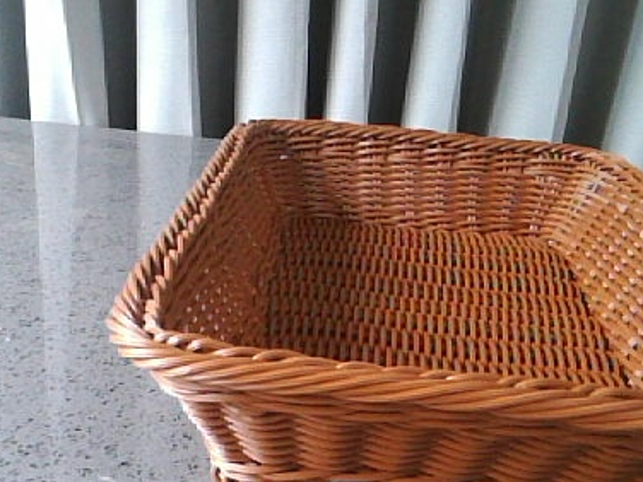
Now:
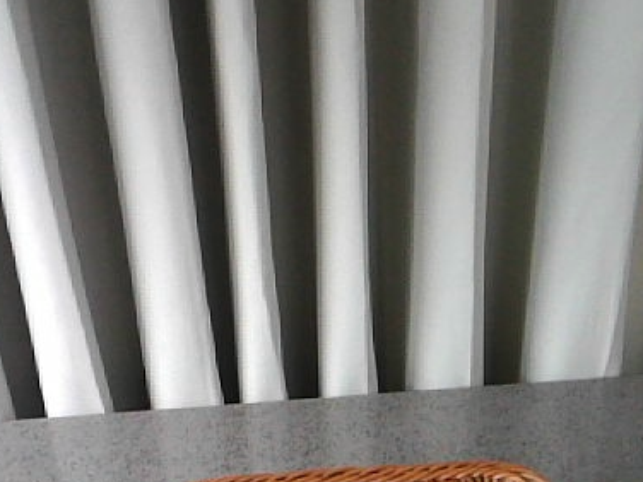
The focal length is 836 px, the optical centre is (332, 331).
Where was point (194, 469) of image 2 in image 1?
hidden
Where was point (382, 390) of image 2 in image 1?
hidden
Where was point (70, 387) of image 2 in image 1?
[166, 103]
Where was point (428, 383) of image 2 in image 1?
hidden
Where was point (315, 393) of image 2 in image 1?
hidden
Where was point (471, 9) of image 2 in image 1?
out of view
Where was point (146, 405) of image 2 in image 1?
hidden
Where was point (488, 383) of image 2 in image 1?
hidden
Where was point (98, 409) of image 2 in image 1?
[187, 132]
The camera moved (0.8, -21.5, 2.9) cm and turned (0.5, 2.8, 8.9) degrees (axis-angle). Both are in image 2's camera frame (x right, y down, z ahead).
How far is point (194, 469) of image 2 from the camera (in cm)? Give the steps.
Match in image 1: hidden, so can't triangulate
Estimated depth ≈ 64.3 cm
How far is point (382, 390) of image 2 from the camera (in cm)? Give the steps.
Match in image 1: hidden, so can't triangulate
Estimated depth ≈ 77.0 cm
